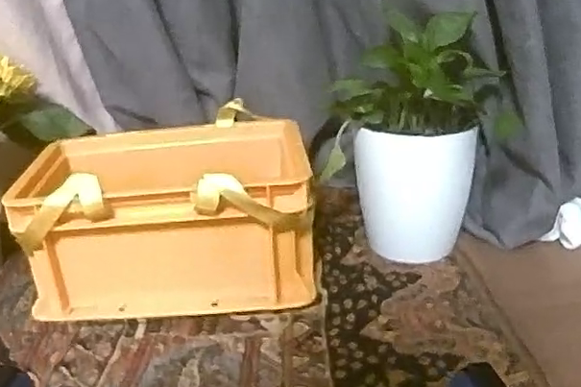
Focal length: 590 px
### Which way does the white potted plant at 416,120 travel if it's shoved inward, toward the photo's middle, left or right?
left

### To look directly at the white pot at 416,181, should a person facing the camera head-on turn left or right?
left

